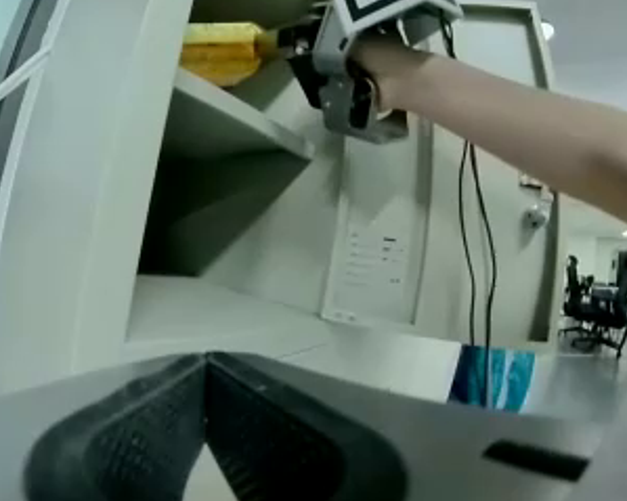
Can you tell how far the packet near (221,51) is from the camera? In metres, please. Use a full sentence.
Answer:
The packet near (221,51) is at a depth of 0.278 metres.
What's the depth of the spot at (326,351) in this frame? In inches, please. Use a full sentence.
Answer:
Seen from the camera, the spot at (326,351) lies at a depth of 14.9 inches.
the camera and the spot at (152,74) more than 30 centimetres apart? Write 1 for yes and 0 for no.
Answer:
0
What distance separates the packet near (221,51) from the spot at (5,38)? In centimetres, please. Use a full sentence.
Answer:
As the crow flies, the packet near (221,51) to the spot at (5,38) is 70.3 centimetres.
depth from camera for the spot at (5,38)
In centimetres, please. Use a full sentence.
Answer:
Along the camera's viewing axis, the spot at (5,38) is 40.8 centimetres out.
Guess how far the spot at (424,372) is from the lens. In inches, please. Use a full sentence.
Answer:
The camera is separated from the spot at (424,372) by 38.3 inches.
